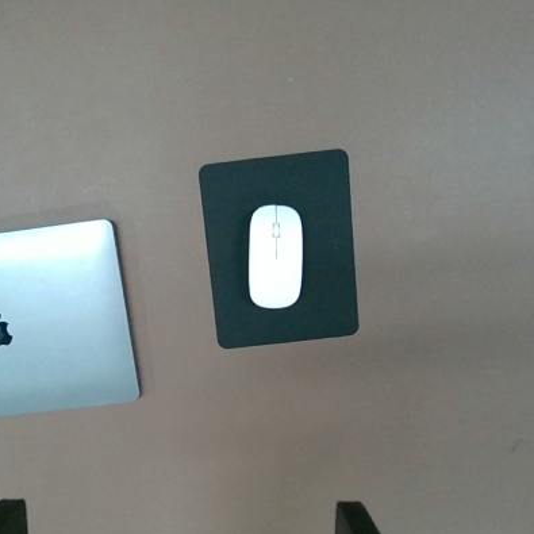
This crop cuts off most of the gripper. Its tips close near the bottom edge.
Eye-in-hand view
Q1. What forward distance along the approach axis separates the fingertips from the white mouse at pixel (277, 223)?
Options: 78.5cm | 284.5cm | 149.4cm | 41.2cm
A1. 41.2cm

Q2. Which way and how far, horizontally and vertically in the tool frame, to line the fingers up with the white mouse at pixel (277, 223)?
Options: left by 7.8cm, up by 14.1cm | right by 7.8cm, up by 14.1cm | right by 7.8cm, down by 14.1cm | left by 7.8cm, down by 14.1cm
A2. right by 7.8cm, up by 14.1cm

